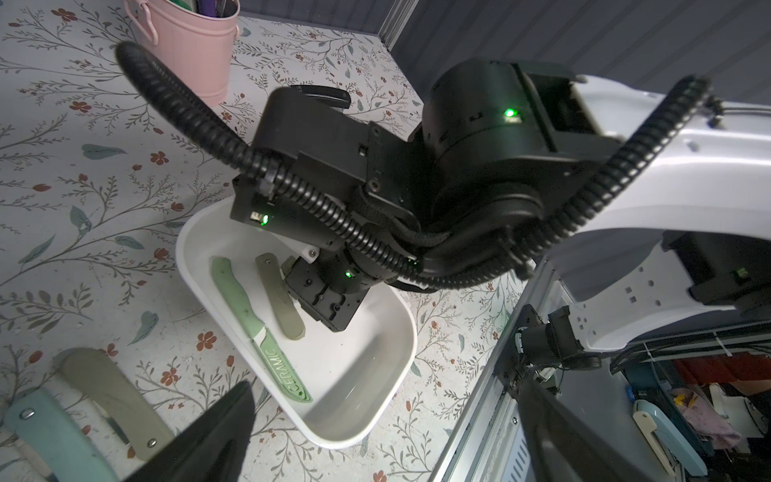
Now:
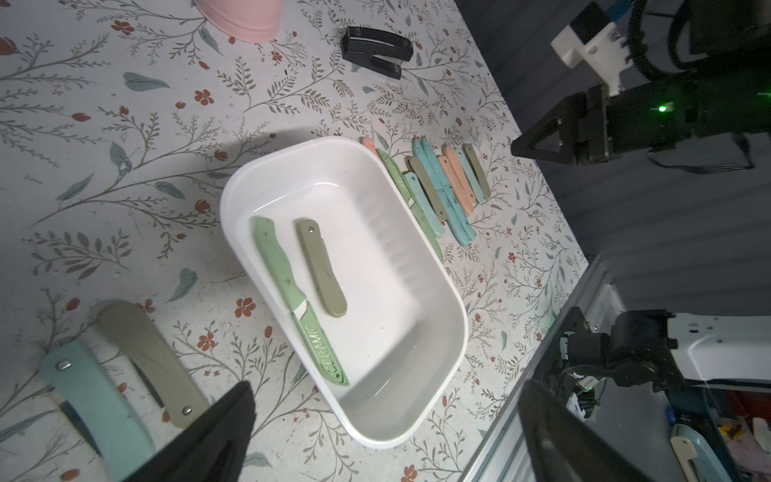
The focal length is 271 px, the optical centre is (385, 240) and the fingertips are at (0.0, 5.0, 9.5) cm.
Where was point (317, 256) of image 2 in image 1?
[273, 285]
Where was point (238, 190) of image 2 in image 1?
[193, 235]
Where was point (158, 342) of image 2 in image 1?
[122, 381]
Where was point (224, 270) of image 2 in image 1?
[185, 309]
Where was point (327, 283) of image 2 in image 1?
[284, 309]
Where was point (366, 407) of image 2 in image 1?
[330, 419]
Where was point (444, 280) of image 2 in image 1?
[392, 293]
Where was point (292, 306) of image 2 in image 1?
[251, 334]
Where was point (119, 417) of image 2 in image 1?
[84, 457]
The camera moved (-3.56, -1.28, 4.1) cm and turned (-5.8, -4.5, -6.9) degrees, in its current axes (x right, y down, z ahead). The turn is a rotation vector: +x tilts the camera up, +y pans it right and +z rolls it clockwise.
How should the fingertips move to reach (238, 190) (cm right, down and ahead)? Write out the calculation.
Match in image 1: (193, 235)
Lens distortion: small, but non-square pixels can throw off triangulation
Estimated depth ≈ 21.5 cm
Right of the camera ≈ -11.7 cm
Down from the camera ≈ -3.7 cm
From the fingertips = (right, down, depth) − fingertips = (-11.7, -3.7, 21.5) − (0.0, 5.0, 9.5) = (-11.7, -8.7, 12.0) cm
Between the fingers? no
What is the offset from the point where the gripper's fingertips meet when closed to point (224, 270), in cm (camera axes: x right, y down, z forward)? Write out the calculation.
Match in image 1: (185, 309)
Lens distortion: small, but non-square pixels can throw off triangulation
Estimated depth ≈ 24.1 cm
Right of the camera ≈ -14.3 cm
Down from the camera ≈ 2.5 cm
From the fingertips = (right, down, depth) − fingertips = (-14.3, 2.5, 24.1) − (0.0, 5.0, 9.5) = (-14.3, -2.5, 14.6) cm
Between the fingers? no
